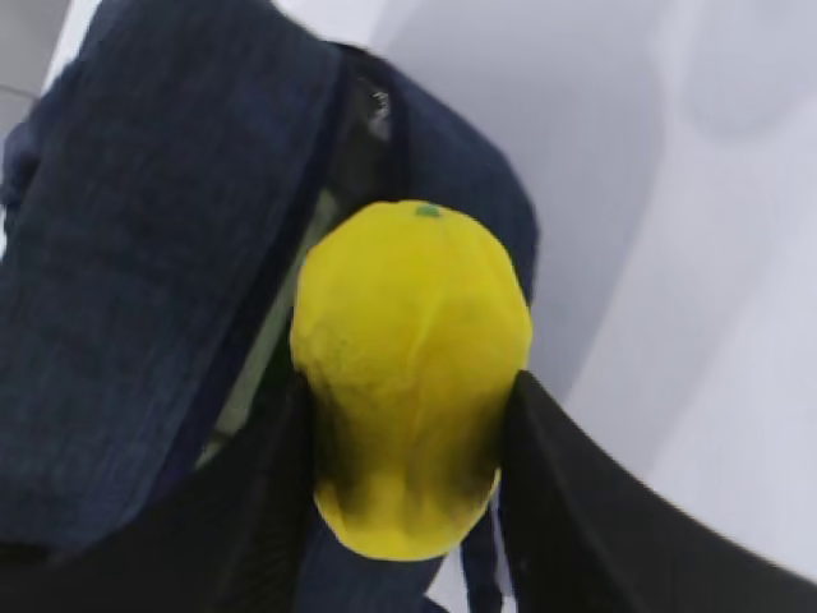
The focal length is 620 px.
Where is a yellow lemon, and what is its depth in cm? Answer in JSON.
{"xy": [412, 331], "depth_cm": 10.3}
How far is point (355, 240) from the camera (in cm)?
11.1
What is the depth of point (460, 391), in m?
0.108
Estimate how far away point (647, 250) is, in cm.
24.6
